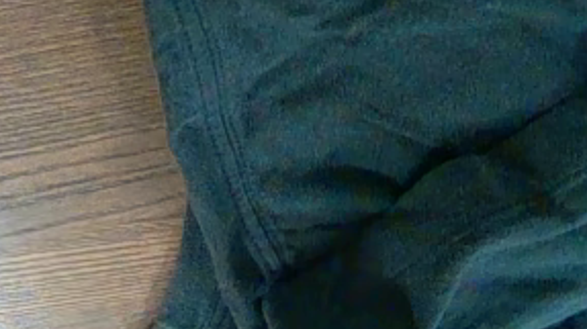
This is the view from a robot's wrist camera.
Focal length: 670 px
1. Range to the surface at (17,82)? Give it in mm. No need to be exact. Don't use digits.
Two hundred six millimetres.
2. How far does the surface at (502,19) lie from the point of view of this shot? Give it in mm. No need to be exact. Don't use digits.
Two hundred seven millimetres.
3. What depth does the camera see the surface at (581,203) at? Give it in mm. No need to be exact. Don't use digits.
Two hundred three millimetres.
